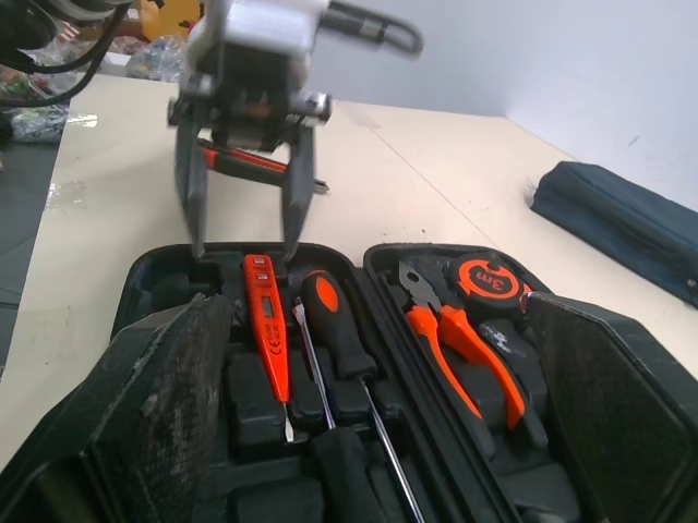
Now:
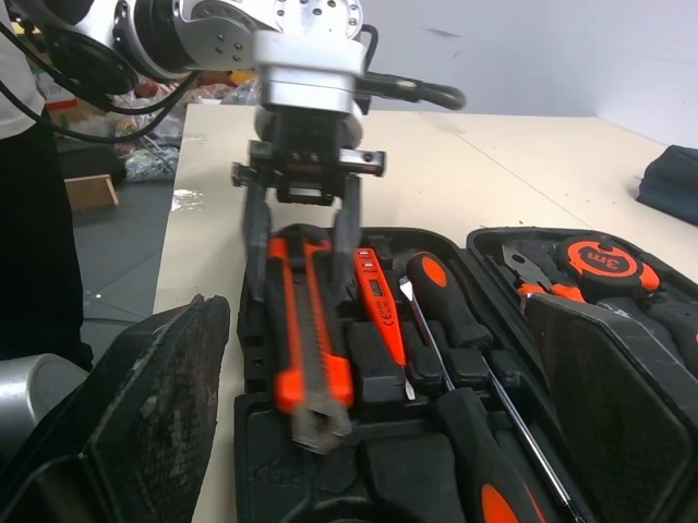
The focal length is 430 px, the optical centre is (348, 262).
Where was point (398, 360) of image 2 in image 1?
[281, 395]
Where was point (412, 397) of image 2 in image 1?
[291, 438]
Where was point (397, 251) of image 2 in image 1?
[295, 266]
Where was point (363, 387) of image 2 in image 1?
[241, 429]
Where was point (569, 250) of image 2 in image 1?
[460, 269]
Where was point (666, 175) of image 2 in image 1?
[556, 188]
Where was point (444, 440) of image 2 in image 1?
[316, 486]
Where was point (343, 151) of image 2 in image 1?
moved
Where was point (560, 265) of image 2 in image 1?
[451, 284]
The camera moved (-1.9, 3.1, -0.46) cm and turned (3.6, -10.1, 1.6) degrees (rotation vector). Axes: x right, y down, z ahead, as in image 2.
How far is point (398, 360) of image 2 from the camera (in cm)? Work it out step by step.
Same point in image 1: (281, 395)
Lens distortion: small
With the camera's turn undone = (281, 395) rotated by (-3.6, 10.1, -1.6) degrees = (361, 424)
Shift in y = 424 - 360 = 64 px
Pixels from centre = 424 - 262 = 162 px
Depth = (focal length * move down - pixels from centre * move ahead) / shift = (430 * 3.1 - 162 * (-0.46)) / 64 = (1333 - (-74.52)) / 64 = 1407.52 / 64 = 22.0 cm
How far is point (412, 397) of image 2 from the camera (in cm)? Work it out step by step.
Same point in image 1: (291, 438)
Lens distortion: small
With the camera's turn undone = (291, 438) rotated by (-3.6, 10.1, -1.6) degrees = (372, 470)
Shift in y = 470 - 397 = 73 px
Pixels from centre = 470 - 262 = 208 px
Depth = (focal length * move down - pixels from centre * move ahead) / shift = (430 * 3.1 - 208 * (-0.46)) / 73 = (1333 - (-95.68)) / 73 = 1428.68 / 73 = 19.6 cm
